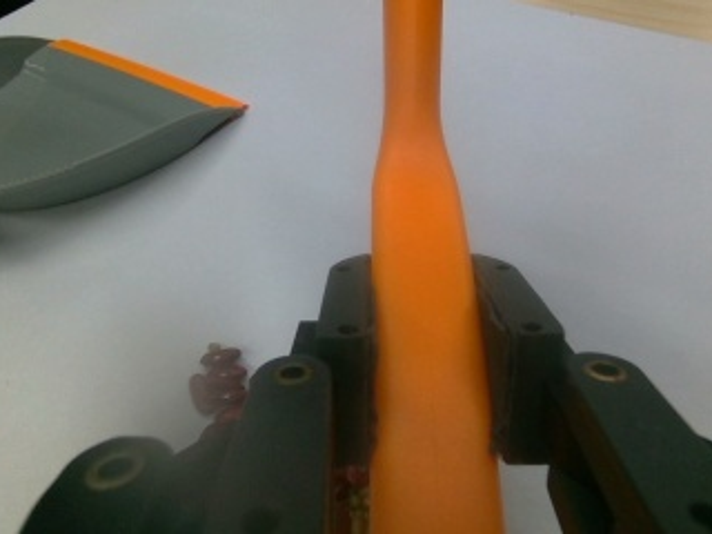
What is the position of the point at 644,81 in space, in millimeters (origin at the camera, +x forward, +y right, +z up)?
(252, 155, 100)

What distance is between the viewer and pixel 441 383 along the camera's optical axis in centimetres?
7.9

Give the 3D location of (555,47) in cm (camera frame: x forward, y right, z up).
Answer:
(27.9, 11.8, 12.9)

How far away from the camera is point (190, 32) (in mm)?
341

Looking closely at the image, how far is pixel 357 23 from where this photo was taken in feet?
1.055

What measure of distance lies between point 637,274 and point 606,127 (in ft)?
0.292

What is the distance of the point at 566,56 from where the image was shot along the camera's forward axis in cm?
27.3

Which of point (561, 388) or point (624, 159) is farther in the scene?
point (624, 159)

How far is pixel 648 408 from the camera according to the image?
0.194 ft

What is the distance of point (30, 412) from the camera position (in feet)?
0.606

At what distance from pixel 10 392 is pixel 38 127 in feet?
0.569

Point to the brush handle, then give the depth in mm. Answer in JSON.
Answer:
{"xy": [417, 223], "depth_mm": 85}

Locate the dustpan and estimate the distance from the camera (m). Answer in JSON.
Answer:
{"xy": [38, 110], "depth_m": 0.302}

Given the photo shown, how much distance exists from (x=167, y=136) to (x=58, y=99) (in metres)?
0.114

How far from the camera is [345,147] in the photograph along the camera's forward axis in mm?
250

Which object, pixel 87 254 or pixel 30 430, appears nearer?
pixel 30 430

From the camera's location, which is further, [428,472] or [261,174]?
[261,174]

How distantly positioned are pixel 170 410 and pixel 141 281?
6.5cm

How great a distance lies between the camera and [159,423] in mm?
175
